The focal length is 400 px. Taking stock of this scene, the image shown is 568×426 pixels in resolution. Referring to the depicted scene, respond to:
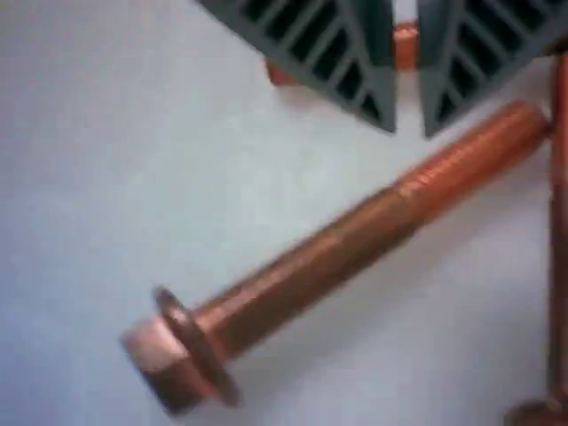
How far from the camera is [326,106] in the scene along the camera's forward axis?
6.20 inches

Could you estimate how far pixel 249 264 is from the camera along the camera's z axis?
18.2 cm

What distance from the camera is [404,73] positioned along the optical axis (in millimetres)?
149

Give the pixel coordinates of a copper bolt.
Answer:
[406, 43]

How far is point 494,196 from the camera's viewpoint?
6.60 inches

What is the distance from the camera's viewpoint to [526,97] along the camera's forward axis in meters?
0.151

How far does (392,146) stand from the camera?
16.1cm
